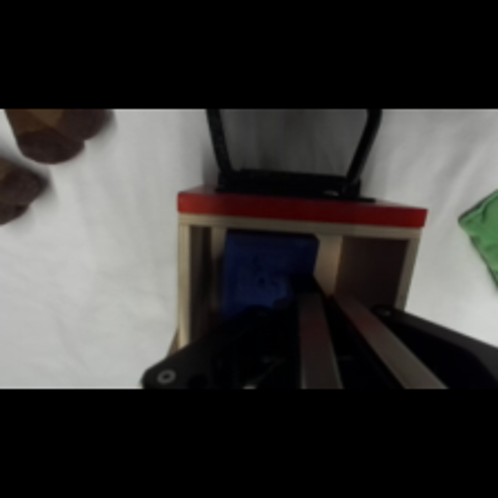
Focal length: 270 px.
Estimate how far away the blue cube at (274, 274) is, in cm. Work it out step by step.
True size ≈ 5.3 cm
Endpoints: (221, 274), (310, 274)
Size in the image = 310 - 221 = 89 px
Depth = focal length · true size / size in the image = 270 · 5.3 / 89 = 16.1 cm
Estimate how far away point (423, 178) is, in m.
0.204
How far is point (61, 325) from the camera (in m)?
0.252
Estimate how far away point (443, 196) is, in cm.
20.9
